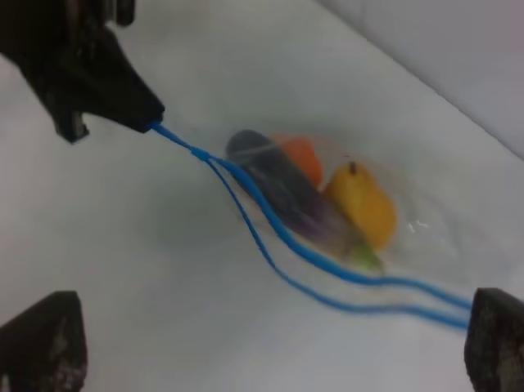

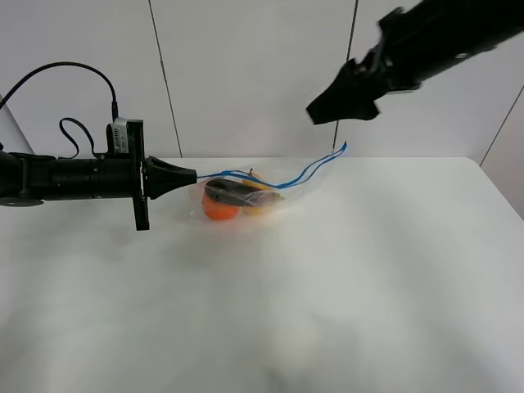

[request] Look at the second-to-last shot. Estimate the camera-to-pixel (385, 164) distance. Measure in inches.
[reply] About 20.8 inches.
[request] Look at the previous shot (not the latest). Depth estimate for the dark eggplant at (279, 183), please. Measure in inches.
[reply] Looks like 17.7 inches.
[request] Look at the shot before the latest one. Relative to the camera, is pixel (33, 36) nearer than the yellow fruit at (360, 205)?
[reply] Yes.
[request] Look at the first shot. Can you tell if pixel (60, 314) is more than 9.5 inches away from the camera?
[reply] No.
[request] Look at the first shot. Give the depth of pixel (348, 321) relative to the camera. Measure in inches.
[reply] It's 17.7 inches away.
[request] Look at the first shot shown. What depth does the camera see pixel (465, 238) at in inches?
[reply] 19.3 inches.
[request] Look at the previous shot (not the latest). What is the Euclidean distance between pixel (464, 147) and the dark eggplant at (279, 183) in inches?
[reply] It comes to 8.9 inches.
